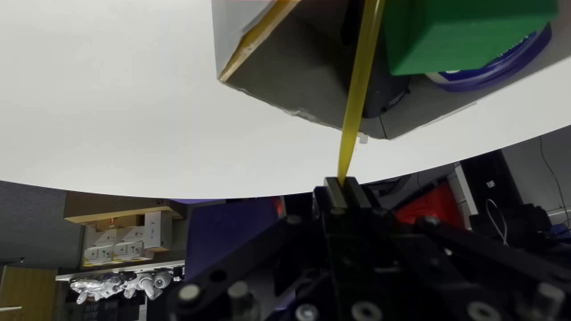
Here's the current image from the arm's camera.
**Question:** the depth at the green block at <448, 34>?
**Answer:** 4.9 inches

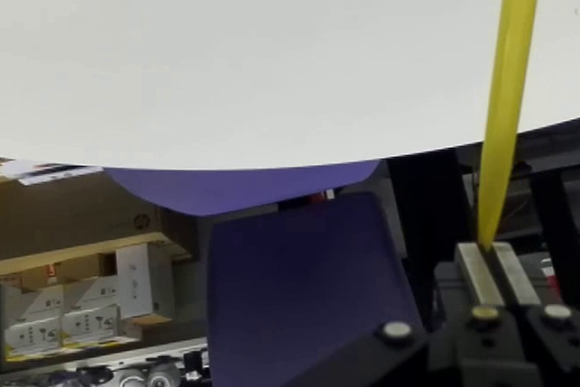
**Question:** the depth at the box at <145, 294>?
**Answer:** 72.8 inches

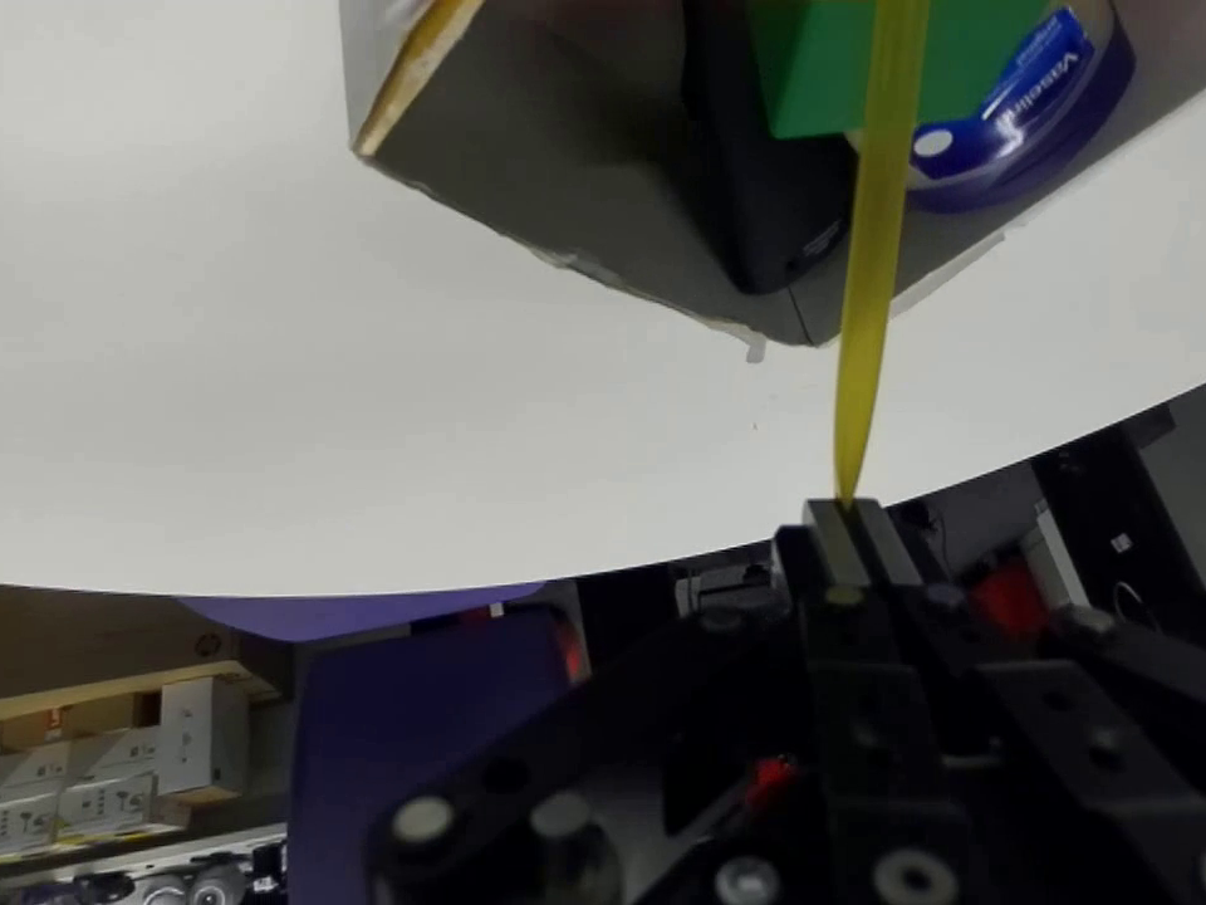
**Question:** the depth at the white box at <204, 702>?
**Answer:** 69.8 inches

